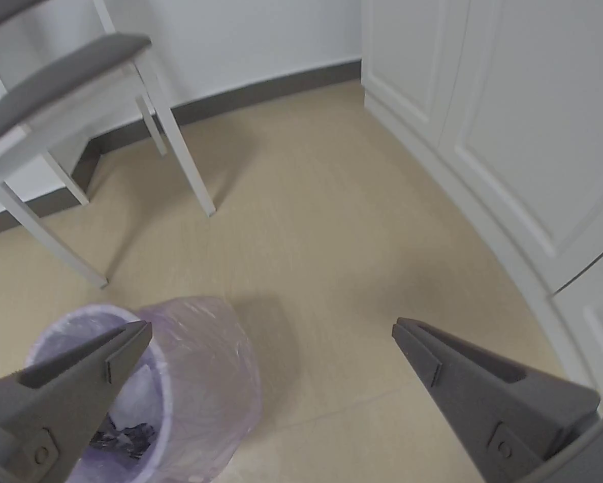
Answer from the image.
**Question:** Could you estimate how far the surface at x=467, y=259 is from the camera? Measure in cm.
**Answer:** Looks like 52.3 cm.

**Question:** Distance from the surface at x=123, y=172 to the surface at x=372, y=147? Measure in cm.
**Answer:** ~83.9 cm

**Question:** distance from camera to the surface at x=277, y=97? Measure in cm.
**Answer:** The camera is 92.1 cm from the surface at x=277, y=97.

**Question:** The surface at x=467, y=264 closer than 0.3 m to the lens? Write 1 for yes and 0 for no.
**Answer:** 0

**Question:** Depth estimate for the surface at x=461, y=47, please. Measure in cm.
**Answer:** Close to 36.5 cm.

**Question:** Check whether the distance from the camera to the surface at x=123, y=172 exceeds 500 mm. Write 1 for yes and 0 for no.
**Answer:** 1

